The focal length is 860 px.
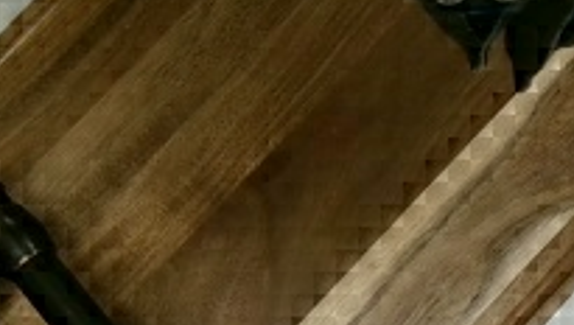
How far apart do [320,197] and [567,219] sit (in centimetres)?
12.6

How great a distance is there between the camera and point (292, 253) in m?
0.445

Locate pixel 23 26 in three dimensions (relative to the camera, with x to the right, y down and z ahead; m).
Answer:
(-0.144, -0.074, 0.492)

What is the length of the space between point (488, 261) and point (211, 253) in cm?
14.3

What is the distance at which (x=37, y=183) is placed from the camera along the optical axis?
18.54 inches

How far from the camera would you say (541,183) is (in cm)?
43.5

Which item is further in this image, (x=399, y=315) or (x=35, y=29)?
(x=35, y=29)

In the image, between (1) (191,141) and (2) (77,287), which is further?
(1) (191,141)

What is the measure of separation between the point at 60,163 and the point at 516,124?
0.795ft

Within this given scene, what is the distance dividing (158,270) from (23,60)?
0.456 ft

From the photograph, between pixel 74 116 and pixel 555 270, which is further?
pixel 74 116

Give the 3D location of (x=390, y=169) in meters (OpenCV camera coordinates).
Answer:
(0.054, 0.004, 0.447)

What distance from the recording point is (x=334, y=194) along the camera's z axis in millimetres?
449

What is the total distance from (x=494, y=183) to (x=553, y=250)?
4.5 cm

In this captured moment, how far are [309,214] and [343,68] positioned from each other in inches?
3.16

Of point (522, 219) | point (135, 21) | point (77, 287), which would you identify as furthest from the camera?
point (135, 21)

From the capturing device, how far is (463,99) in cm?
44.9

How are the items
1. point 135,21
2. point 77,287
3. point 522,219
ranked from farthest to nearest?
point 135,21
point 522,219
point 77,287

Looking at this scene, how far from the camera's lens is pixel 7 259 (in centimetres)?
38.8

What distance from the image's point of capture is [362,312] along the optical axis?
1.425ft

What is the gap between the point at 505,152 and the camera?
44.0 cm

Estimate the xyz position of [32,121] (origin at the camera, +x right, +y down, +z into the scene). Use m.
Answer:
(-0.137, -0.021, 0.479)

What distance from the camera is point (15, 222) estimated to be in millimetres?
392
